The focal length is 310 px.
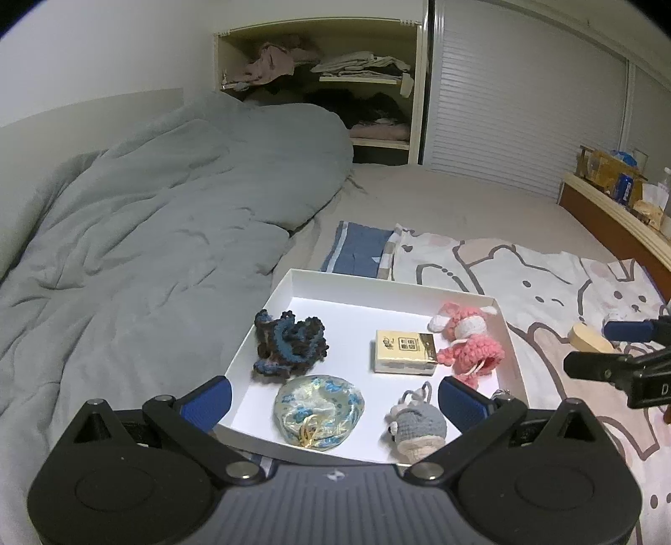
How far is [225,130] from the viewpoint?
0.758 m

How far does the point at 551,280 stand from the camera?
0.529m

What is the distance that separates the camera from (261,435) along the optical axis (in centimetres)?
29.1

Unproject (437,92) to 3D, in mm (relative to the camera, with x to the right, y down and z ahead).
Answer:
(374, -797, 922)

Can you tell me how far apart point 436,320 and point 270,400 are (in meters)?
0.240

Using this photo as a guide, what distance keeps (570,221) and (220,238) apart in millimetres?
1063

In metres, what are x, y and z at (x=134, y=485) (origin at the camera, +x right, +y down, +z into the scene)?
(-0.042, 0.037, 0.047)

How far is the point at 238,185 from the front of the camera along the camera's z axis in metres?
0.523

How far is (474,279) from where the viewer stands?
522mm

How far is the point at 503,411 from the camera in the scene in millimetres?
82

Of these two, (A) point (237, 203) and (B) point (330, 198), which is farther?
(B) point (330, 198)

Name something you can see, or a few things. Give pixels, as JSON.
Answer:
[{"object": "white tray", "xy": [509, 336]}]

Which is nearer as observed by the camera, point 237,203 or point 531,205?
point 237,203

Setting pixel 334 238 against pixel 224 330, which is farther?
pixel 334 238

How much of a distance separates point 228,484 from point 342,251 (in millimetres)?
553

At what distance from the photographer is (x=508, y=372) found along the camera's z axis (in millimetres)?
329

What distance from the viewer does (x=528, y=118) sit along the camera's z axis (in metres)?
0.875

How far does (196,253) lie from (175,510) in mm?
389
